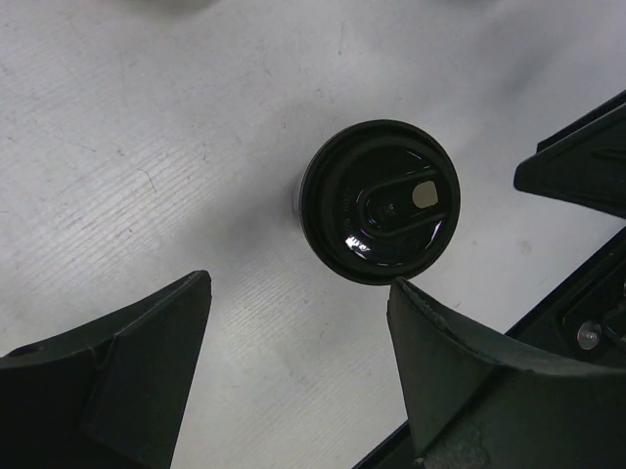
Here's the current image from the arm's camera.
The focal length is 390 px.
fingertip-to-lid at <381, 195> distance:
2.9in.
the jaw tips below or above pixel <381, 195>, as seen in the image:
Below.
